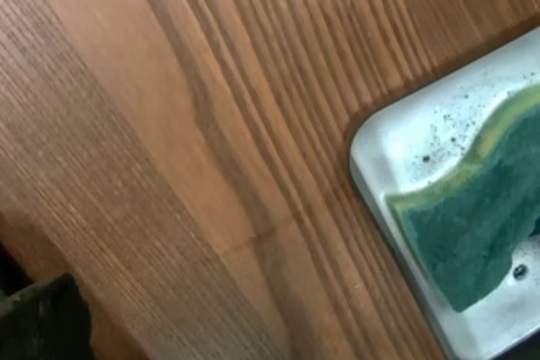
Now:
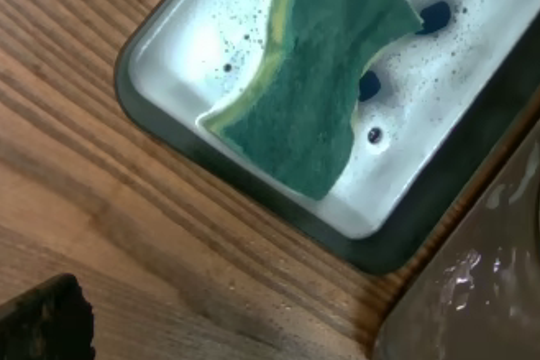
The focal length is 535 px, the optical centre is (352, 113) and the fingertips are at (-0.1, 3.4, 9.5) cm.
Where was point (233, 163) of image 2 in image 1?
[395, 244]
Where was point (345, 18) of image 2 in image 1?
out of view
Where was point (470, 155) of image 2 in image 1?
out of view
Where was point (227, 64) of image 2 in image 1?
[427, 156]
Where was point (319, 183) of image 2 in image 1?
[464, 296]
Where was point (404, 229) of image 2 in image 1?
out of view
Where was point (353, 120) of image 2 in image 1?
[515, 251]
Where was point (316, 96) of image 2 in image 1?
[499, 217]
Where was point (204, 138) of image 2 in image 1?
[381, 211]
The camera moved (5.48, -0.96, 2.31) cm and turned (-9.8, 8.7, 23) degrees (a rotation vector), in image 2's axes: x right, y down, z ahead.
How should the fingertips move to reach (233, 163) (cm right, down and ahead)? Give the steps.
In image 1: (395, 244)
Lens distortion: small
Without the rotation = (395, 244) rotated by (9.8, -8.7, -23) degrees = (344, 141)
Shift in x = 344 − 233 = 111 px
Pixels from centre = 344 − 352 = -8 px
Depth = (focal length × move right − pixels from centre × move ahead) ÷ shift = (535 × 5.48 − (-8) × 2.31) ÷ 111 = (2931.8 − (-18.48)) ÷ 111 = 2950.28 ÷ 111 = 26.6 cm
Right of the camera = (x − centre x) × depth ÷ focal length = (233 − 352) × 26.6 ÷ 535 = -5.9 cm
Down from the camera = (y − centre y) × depth ÷ focal length = (163 − 113) × 26.6 ÷ 535 = 2.5 cm
Offset = (right, down, depth) − fingertips = (-5.9, 2.5, 26.6) − (-0.1, 3.4, 9.5) = (-5.8, -0.9, 17.1) cm
Between the fingers? no
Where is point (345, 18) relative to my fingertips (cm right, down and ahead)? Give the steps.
In image 1: out of view, so can't triangulate
Depth ≈ 25.3 cm
Right of the camera = (x − centre x) × depth ÷ focal length = (345 − 352) × 25.3 ÷ 535 = -0.3 cm
Down from the camera = (y − centre y) × depth ÷ focal length = (18 − 113) × 25.3 ÷ 535 = -4.5 cm
Offset = (right, down, depth) − fingertips = (-0.3, -4.5, 25.3) − (-0.1, 3.4, 9.5) = (-0.2, -7.9, 15.8) cm
Between the fingers? no
